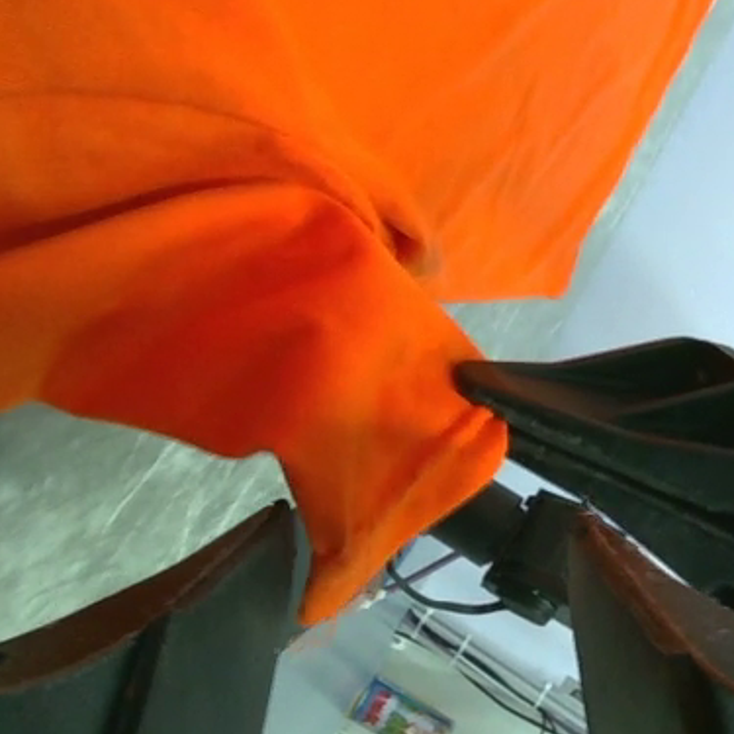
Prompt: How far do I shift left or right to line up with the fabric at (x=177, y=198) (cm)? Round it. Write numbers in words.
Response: Left: five centimetres.

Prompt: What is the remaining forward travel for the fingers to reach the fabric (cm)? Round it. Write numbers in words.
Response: Four centimetres.

